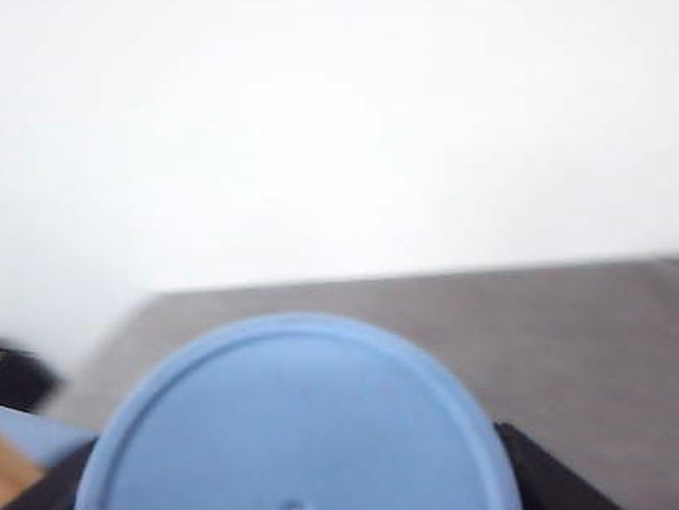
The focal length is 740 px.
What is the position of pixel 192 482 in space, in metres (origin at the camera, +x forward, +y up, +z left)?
(0.092, -0.029, 0.018)

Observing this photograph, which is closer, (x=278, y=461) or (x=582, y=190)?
(x=278, y=461)

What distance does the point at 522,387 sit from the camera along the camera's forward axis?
52.6cm

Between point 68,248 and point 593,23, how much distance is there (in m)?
0.723

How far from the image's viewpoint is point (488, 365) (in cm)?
56.4

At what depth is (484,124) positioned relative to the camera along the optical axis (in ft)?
1.872

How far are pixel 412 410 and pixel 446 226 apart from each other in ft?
1.870

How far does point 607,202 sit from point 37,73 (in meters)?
0.579

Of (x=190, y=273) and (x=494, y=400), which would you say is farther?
(x=190, y=273)

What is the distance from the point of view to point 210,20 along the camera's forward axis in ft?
2.064

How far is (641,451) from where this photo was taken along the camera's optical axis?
43.3 centimetres

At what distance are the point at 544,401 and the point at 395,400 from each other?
0.432m

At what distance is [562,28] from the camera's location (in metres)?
0.489

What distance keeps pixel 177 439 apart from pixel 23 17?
2.463 ft

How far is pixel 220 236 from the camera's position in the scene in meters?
0.821

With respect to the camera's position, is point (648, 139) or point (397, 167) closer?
point (648, 139)

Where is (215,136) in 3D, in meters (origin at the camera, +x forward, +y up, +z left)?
(0.719, 0.115, 0.120)

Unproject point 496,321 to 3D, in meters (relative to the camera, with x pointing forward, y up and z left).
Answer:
(0.602, -0.053, -0.125)

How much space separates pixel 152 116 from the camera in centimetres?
74.3

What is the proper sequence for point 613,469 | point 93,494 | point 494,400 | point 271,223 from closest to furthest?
point 93,494 < point 613,469 < point 494,400 < point 271,223

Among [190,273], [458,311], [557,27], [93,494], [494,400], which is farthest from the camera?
[190,273]

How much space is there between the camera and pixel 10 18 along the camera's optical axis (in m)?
0.747
